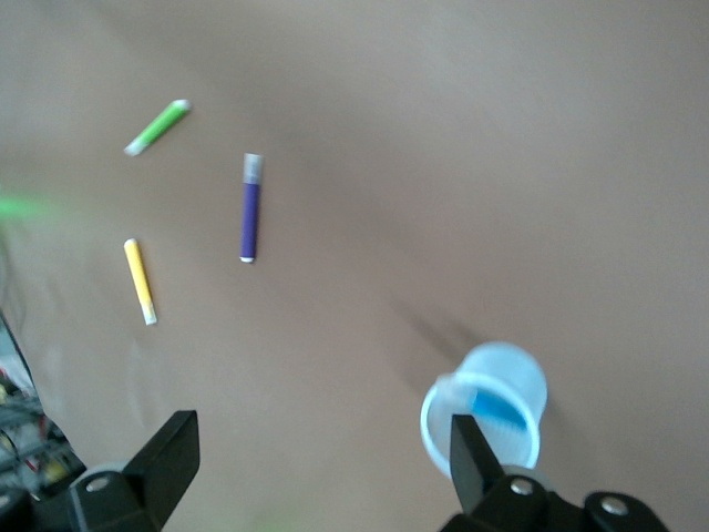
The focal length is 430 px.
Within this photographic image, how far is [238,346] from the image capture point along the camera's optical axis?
569 millimetres

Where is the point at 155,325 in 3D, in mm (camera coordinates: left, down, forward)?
(308, 88, 652)

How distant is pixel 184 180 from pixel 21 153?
45.6 cm

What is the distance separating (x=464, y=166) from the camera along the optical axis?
394 mm

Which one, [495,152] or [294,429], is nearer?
[495,152]

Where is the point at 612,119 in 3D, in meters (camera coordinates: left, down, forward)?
(-0.199, -0.116, 0.333)

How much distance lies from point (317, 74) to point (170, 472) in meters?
0.43

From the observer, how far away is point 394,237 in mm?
437

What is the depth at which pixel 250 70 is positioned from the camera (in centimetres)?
50.2

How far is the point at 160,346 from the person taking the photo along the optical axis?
654mm

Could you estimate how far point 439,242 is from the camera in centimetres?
41.5

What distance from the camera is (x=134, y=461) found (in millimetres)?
116

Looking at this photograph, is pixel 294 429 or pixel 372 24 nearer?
pixel 372 24

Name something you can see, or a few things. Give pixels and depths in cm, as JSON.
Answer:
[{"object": "mid-blue marker", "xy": [250, 216], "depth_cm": 52.2}]

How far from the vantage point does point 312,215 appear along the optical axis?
484 mm

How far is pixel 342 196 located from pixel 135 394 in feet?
1.68

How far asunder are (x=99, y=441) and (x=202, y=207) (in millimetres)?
524

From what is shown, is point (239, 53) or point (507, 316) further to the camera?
point (239, 53)
